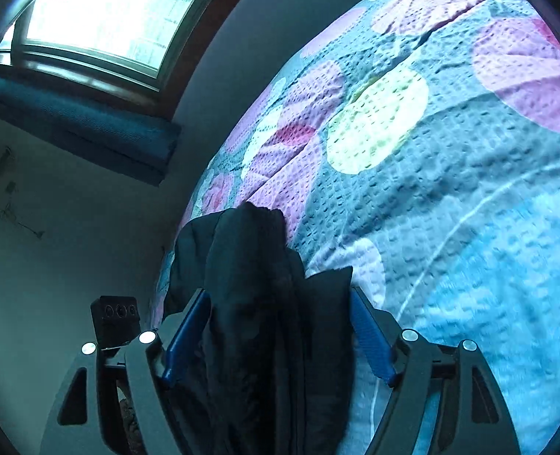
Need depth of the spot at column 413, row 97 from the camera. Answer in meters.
0.108 meters
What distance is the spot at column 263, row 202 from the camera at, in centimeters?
24.7 centimeters
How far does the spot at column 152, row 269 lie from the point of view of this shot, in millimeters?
1265 millimeters
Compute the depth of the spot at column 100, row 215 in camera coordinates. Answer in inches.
43.9 inches
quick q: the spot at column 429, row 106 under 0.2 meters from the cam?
Yes
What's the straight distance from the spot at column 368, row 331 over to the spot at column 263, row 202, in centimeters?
18.7 centimeters
